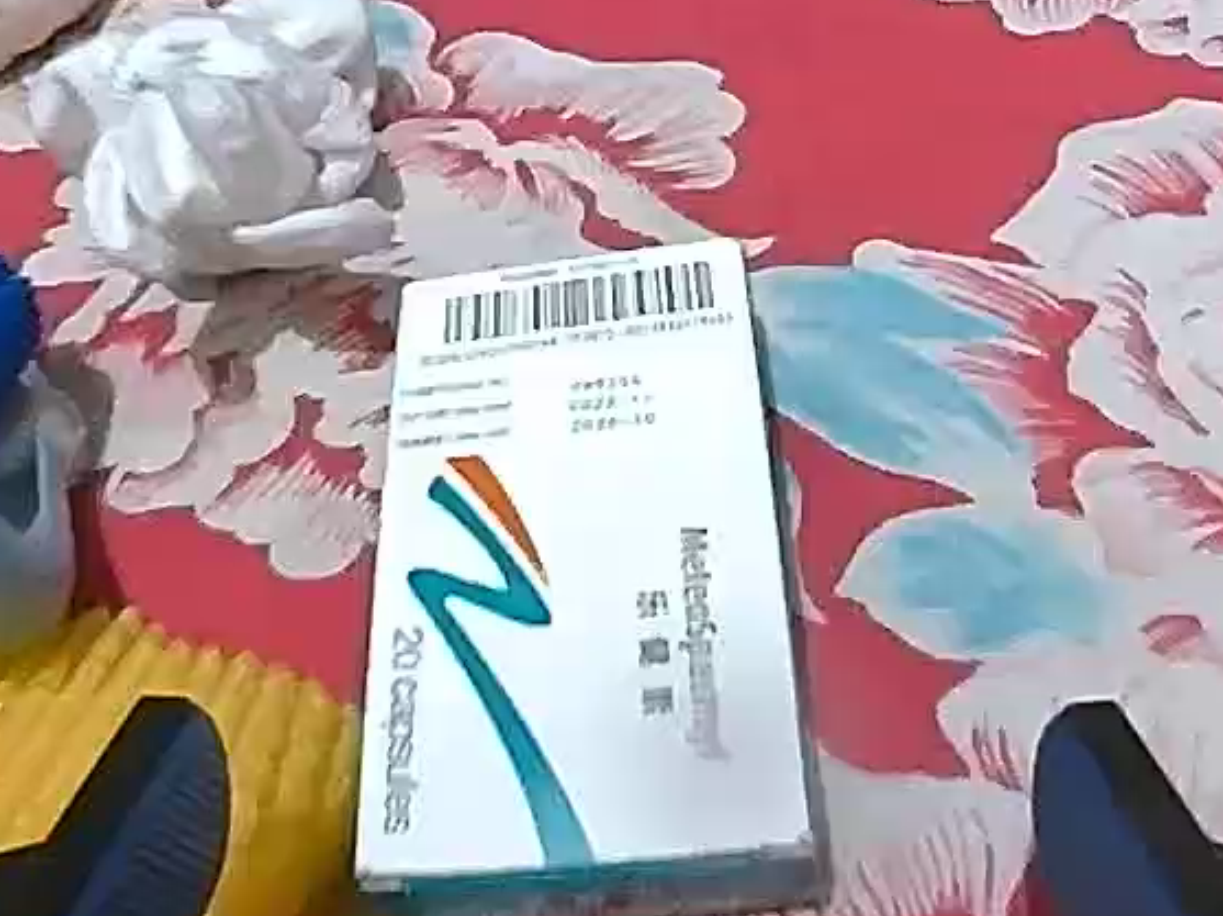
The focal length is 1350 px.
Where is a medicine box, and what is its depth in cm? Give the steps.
Pixel: (589, 602)
Edge pixels: (371, 612), (791, 568)
Size in pixels = √((791 − 371)² + (612 − 568)²) = 422 px
Actual size ≈ 4.9 cm
Depth = focal length × actual size / size in pixels = 1350 × 4.9 / 422 = 15.7 cm
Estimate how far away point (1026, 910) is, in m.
0.142
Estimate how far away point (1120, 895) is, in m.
0.097
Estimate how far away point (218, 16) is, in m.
0.207
